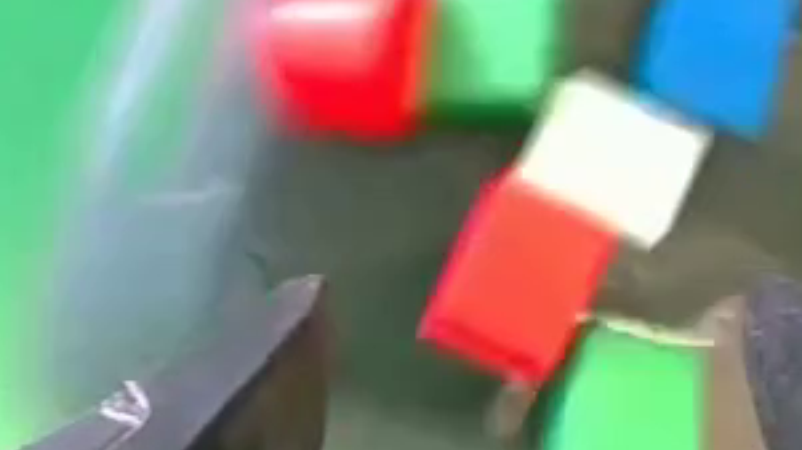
Would pulling the thin red block at column 523, row 272 to the right bring it closer to the centre of the photo?
a: yes
b: no

b: no

If the photo were flipped upside down, which of the green block at column 624, row 443 or the thin red block at column 523, row 272 would end up nearer the bottom edge?
a: the green block
b: the thin red block

b: the thin red block

Suppose the green block at column 624, row 443 gets bumped rightward in the photo. Does that move it toward the centre?
a: no
b: yes

a: no

